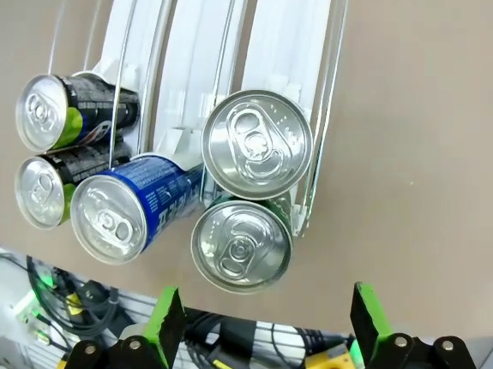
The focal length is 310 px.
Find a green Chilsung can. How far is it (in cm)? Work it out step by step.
Pixel: (241, 241)
Edges: (191, 245), (291, 242)
Apparent span = √((291 − 191)² + (245 − 242)²) = 100 px
Real span ≈ 5.0 cm
Distance from the camera = focal length × real span ÷ apparent span = 310 × 5.0 ÷ 100 = 15.5 cm
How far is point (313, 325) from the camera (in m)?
0.328
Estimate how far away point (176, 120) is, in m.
0.270
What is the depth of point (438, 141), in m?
0.273
